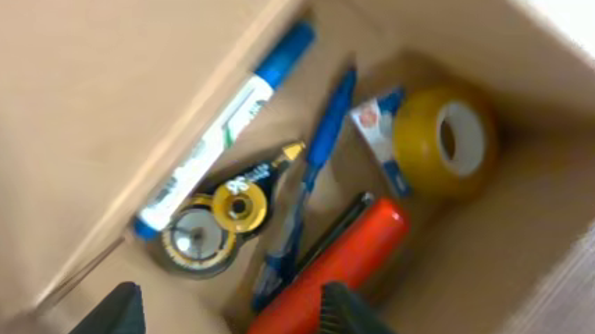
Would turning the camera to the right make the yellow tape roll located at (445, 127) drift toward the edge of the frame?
no
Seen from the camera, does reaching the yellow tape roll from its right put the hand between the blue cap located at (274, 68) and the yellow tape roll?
no
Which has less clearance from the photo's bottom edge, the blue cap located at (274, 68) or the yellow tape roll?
the yellow tape roll
